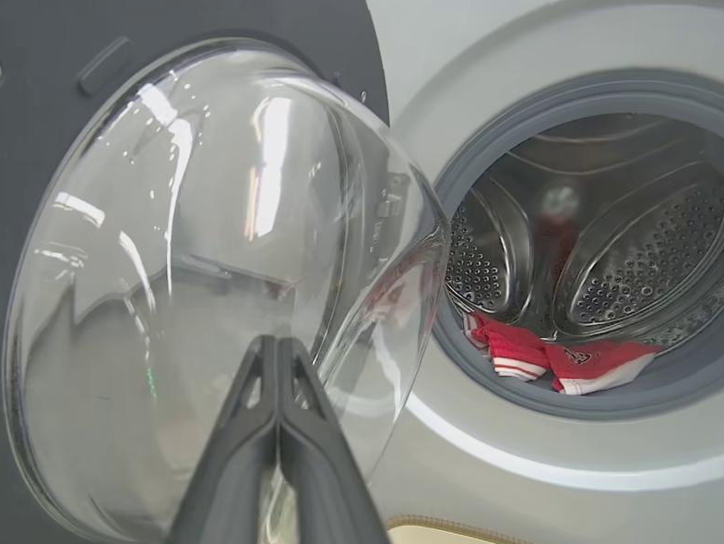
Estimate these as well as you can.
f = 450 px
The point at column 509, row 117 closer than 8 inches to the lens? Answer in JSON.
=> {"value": false}
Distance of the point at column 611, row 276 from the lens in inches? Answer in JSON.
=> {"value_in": 30.2}
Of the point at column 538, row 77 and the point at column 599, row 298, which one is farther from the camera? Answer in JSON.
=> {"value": "point at column 599, row 298"}
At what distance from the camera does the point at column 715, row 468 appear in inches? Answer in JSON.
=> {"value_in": 18.4}
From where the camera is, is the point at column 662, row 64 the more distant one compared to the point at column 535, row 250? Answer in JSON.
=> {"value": false}
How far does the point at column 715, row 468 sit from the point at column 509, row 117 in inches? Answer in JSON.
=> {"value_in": 15.2}
